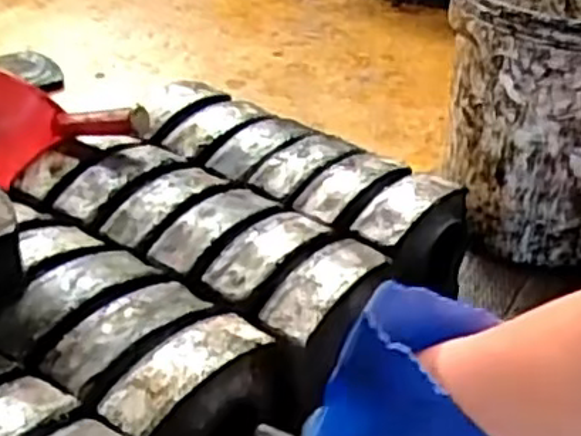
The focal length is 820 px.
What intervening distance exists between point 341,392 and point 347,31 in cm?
121.2

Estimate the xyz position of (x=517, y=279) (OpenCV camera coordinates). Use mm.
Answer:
(294, 79, 1036)

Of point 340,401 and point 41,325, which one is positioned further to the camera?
point 41,325

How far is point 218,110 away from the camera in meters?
1.04

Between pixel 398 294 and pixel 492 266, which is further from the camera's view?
pixel 492 266

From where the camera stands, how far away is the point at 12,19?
1.61m

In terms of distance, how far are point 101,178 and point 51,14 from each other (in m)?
0.83

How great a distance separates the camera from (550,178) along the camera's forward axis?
3.149 ft

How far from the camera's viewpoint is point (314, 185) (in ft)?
3.06

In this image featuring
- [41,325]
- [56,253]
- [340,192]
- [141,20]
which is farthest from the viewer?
[141,20]

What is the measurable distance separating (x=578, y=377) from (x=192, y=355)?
0.42 metres

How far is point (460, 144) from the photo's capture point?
3.374ft

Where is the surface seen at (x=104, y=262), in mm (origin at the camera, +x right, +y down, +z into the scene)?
(-179, 43, 824)

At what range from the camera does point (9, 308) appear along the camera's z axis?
0.76 metres

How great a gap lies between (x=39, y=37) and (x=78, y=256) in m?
0.86

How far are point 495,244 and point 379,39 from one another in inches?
25.01

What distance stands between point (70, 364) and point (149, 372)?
0.07 meters

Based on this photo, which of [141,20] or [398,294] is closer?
[398,294]

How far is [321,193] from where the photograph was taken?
925 millimetres

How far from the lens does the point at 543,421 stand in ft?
1.24

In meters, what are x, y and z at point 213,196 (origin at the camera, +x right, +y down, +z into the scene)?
(-0.082, -0.023, 0.907)

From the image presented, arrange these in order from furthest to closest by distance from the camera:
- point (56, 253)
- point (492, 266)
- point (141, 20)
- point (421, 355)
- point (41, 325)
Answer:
point (141, 20)
point (492, 266)
point (56, 253)
point (41, 325)
point (421, 355)

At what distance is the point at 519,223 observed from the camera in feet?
3.31
